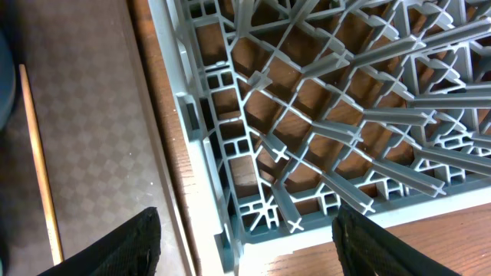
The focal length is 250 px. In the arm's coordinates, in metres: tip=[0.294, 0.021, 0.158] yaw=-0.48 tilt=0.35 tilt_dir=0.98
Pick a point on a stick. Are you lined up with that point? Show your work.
Stick: at (54, 234)
Spot straight below the gripper: (237, 159)
Offset right in the image ≈ -0.195 m
Offset up in the image ≈ -0.086 m
Image right, in the arm's axes = (cos(yaw), sin(yaw)) = (cos(-0.48), sin(-0.48)) = (0.887, -0.462)
Image up, in the arm's axes = (-sin(yaw), cos(yaw)) = (0.462, 0.887)
Move = offset right * image right + offset up * image up = -0.195 * (0.887, -0.462) + (-0.086) * (0.462, 0.887) = (-0.213, 0.014) m
Target = tip + move = (0.294, 0.021) + (-0.213, 0.014) = (0.081, 0.035) m
Length of the move = sqrt((-0.213)^2 + 0.014^2) = 0.213 m
Lined up (within 0.02 m)? 0.213 >= 0.02, so no
